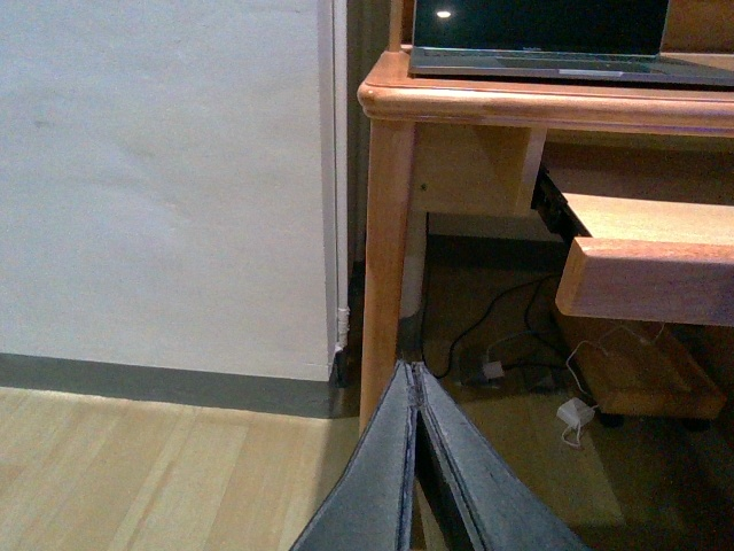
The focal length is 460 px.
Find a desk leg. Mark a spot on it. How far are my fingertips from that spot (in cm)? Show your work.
Where the fingertips would meet: at (406, 378), depth ≈ 10.2 cm
Desk leg: at (391, 138), depth ≈ 39.2 cm
Ahead = object depth − fingertip depth = 39.2 − 10.2 = 29.0 cm
Right of the fingertips ≈ 1.3 cm
Down from the fingertips ≈ -14.4 cm
Total distance = √(ahead² + right² + down²) = √(29.0² + 1.3² + (-14.4)²) = 32.4 cm
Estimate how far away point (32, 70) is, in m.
0.685
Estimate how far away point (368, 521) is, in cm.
5.9
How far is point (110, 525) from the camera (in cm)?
82.8
